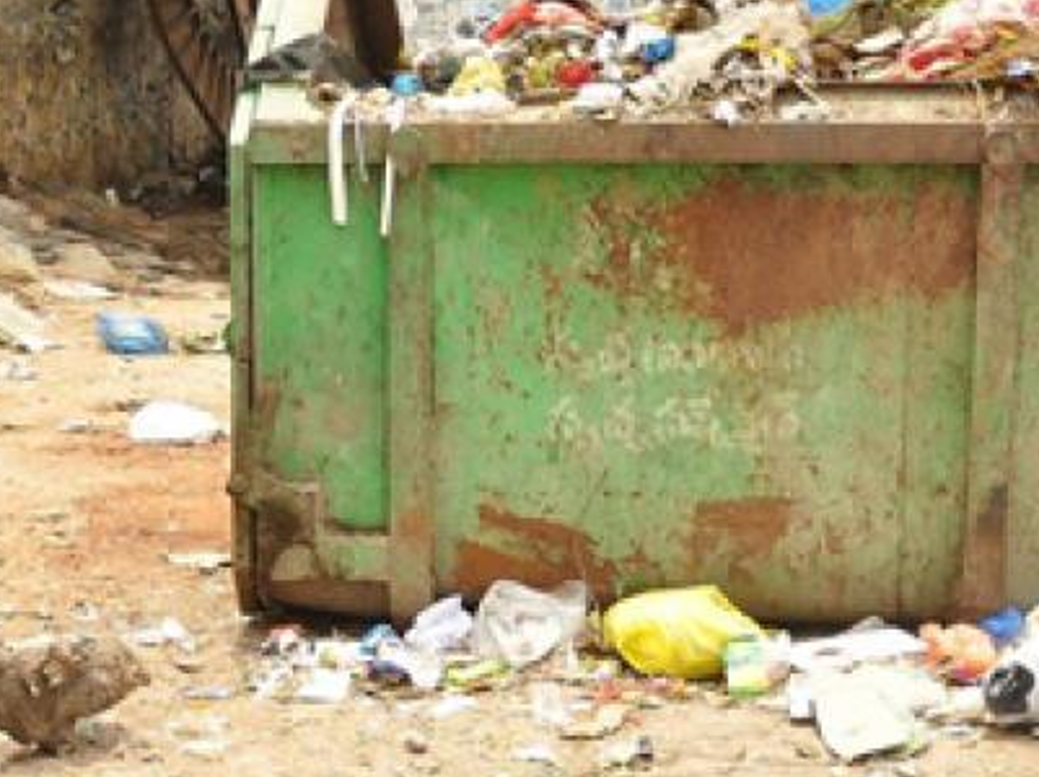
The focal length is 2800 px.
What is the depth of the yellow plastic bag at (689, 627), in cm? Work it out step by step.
Edges: (601, 639), (760, 627)
Actual size ≈ 28.5 cm
Apparent size = sqrt((760 - 601)^2 + (639 - 627)^2) = 159 px
Depth = focal length * actual size / apparent size = 2800 * 28.5 / 159 = 501.9 cm
